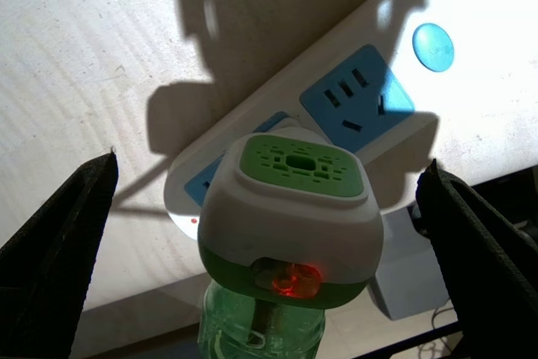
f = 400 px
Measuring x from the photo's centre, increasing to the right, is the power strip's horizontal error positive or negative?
Positive
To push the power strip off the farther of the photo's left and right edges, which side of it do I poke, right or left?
Right
